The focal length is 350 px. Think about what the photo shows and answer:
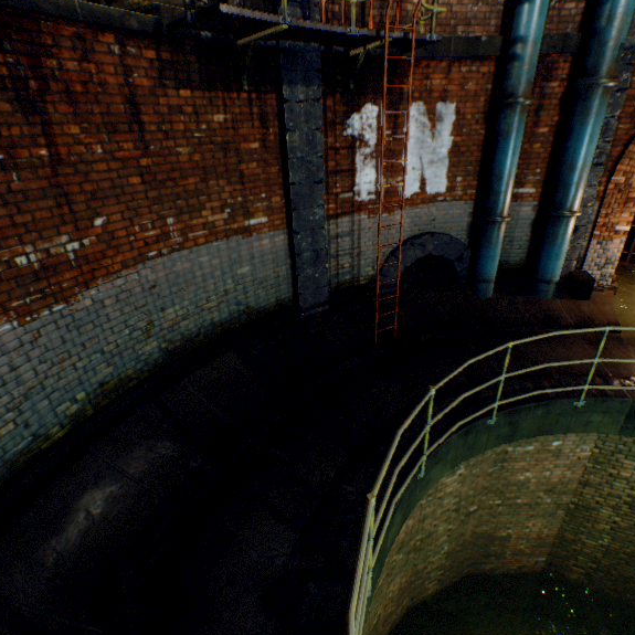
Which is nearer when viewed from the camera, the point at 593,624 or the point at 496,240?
the point at 496,240

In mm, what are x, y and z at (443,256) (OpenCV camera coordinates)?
(2746, -1348, 7618)

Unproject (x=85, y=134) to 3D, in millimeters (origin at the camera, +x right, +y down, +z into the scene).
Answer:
(-2390, -1902, 3595)

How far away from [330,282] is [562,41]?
18.7 feet

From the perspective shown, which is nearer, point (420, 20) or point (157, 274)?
point (157, 274)

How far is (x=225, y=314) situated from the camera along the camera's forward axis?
19.0 ft

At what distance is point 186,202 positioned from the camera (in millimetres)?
4712

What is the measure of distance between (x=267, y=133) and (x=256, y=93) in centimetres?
53

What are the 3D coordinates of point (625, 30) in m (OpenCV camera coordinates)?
(4.78, -4.47, 5.24)

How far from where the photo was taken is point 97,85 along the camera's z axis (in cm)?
358

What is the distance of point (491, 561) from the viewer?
25.1 ft

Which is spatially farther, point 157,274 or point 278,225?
point 278,225

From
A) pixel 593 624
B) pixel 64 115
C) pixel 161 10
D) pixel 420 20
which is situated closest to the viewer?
pixel 64 115

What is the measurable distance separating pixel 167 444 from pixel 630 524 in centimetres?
801

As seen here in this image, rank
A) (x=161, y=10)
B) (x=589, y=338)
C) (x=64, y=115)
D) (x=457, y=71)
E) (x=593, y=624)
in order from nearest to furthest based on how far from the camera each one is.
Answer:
1. (x=64, y=115)
2. (x=161, y=10)
3. (x=457, y=71)
4. (x=589, y=338)
5. (x=593, y=624)

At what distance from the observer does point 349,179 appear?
6272 millimetres

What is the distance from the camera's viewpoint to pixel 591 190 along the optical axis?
6681 mm

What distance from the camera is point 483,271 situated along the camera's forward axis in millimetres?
7293

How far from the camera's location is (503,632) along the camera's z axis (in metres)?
9.14

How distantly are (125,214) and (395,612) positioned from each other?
8.23 m

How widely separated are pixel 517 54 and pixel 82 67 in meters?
6.22

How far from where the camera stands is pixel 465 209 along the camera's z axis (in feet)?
23.6

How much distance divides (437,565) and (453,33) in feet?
31.8
